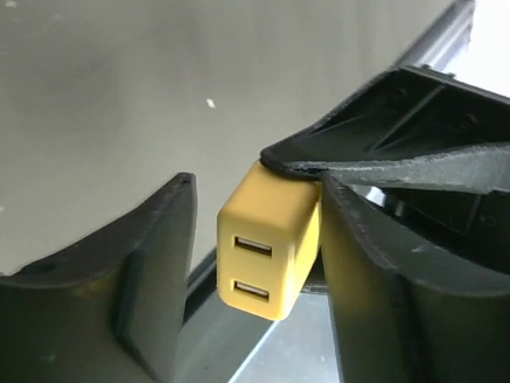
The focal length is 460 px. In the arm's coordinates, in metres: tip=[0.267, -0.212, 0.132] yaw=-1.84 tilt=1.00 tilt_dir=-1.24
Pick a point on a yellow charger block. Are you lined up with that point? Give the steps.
Yellow charger block: at (269, 252)
Where the gripper would land if lowered vertically: (255, 183)
Offset right in the picture ≈ -0.012 m (measured parallel to the ground, though from here the point appears right of the landing spot)
Offset up in the picture ≈ -0.014 m
Picture right, in the arm's axes = (cos(yaw), sin(yaw)) = (cos(-1.84), sin(-1.84)) = (-0.266, -0.964)
Picture up, in the arm's axes = (-sin(yaw), cos(yaw)) = (0.964, -0.266)
Move = offset right × picture right + offset up × picture up = -0.012 × (-0.266, -0.964) + (-0.014) × (0.964, -0.266) = (-0.010, 0.015) m
New position = tip + move = (0.267, -0.212) + (-0.010, 0.015) = (0.257, -0.197) m
Length of the move = √((-0.010)² + 0.015²) = 0.018 m
Lined up (within 0.02 m)? 0.018 < 0.02, so yes
